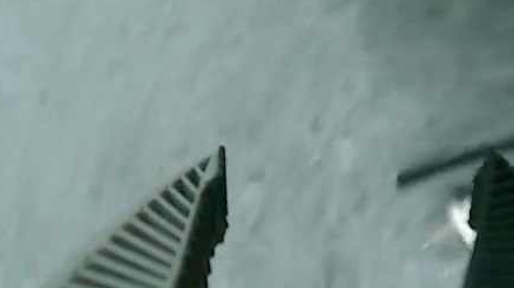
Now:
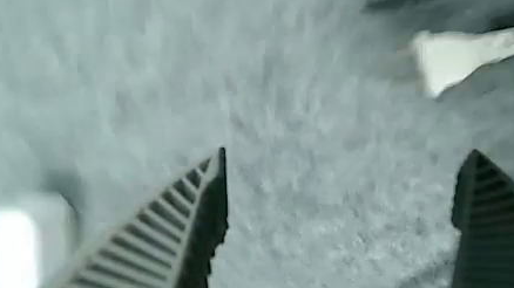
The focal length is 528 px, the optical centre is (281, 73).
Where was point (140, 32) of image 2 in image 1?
hidden
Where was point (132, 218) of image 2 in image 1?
on the gripper
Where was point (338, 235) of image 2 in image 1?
out of view
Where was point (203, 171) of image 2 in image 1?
on the gripper
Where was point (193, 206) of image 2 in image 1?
on the gripper
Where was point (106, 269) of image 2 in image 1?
on the gripper
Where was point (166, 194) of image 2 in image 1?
on the gripper
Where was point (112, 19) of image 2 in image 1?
hidden
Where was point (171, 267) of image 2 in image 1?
on the gripper
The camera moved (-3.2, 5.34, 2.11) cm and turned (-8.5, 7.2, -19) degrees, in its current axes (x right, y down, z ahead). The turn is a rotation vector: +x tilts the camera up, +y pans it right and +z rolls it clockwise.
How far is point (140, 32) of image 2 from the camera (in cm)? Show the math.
Same point in image 1: hidden, so can't triangulate
Estimated depth ≈ 24.6 cm
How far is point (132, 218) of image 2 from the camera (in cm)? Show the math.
Same point in image 1: it moves with the camera, so can't triangulate
Estimated depth ≈ 10.0 cm
